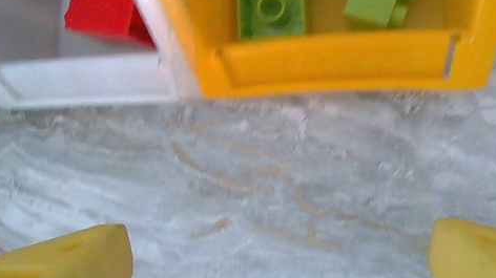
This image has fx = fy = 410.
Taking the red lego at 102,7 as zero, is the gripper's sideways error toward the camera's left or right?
Right
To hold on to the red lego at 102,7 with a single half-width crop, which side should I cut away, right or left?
Right
